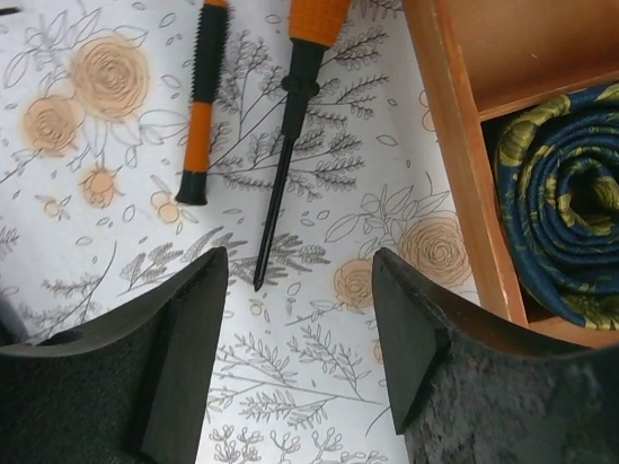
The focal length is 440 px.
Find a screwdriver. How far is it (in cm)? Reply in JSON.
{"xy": [212, 29], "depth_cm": 19.6}
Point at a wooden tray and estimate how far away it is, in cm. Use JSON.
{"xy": [525, 15], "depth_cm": 18.8}
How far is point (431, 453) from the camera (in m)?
0.083
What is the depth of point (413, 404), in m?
0.095
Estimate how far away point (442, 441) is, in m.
0.077
